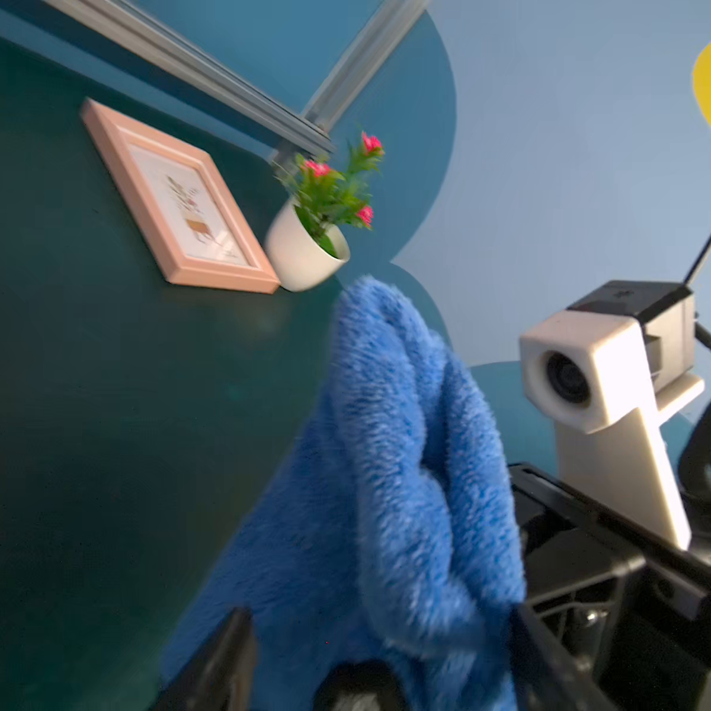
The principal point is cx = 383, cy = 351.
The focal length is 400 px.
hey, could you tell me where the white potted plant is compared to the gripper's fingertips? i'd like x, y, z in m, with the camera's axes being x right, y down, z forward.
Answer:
(-0.082, -0.175, 0.356)
